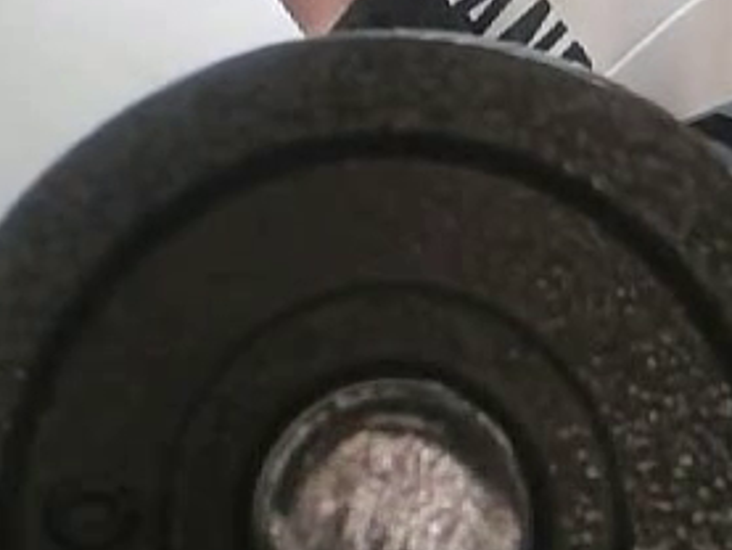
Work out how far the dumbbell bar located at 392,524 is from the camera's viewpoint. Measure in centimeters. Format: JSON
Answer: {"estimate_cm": 11.1}
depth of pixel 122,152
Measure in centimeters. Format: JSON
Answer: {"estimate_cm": 11.2}
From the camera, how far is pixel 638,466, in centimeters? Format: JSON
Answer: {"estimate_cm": 10.9}
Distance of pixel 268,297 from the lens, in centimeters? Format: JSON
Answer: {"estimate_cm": 11.1}
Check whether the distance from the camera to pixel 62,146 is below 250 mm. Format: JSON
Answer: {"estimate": false}
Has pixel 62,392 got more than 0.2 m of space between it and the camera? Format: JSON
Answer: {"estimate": false}
